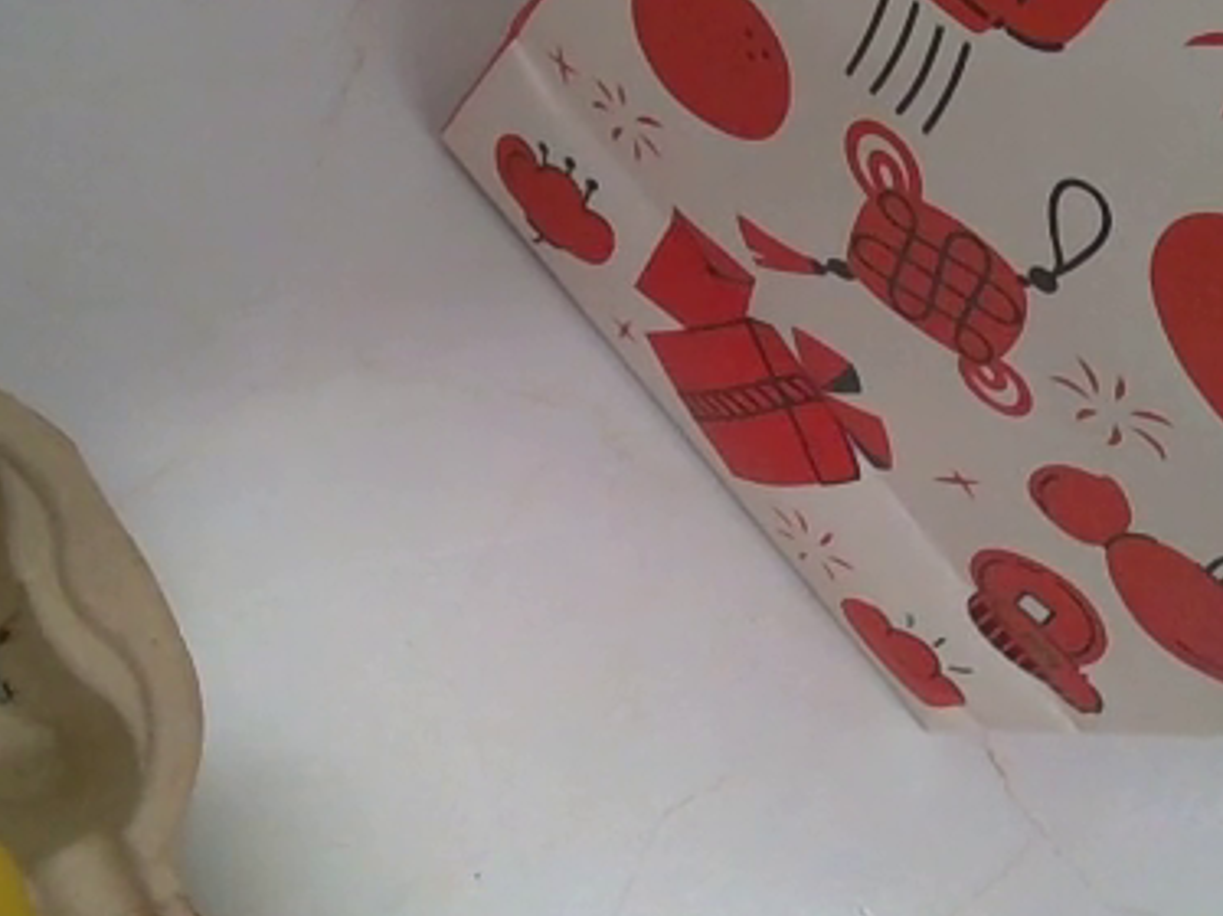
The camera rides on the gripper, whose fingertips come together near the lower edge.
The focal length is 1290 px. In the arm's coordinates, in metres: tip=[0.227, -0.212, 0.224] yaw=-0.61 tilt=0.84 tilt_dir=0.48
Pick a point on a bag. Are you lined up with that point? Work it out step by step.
Bag: pixel (1119, 83)
Going straight down, the gripper lands at: (229, 830)
Gap right in the picture ≈ 0.079 m
Gap up in the picture ≈ 0.098 m
Picture right, in the arm's axes = (cos(yaw), sin(yaw)) = (cos(-0.61), sin(-0.61)) = (0.820, -0.573)
Picture up, in the arm's axes = (-sin(yaw), cos(yaw)) = (0.573, 0.820)
Move = gap right × picture right + gap up × picture up = 0.079 × (0.820, -0.573) + 0.098 × (0.573, 0.820) = (0.121, 0.035) m
New position = tip + move = (0.227, -0.212) + (0.121, 0.035) = (0.348, -0.177) m
Distance to move = √(0.121² + 0.035²) = 0.126 m
Lined up (within 0.02 m)? 0.126 ≥ 0.02, so no
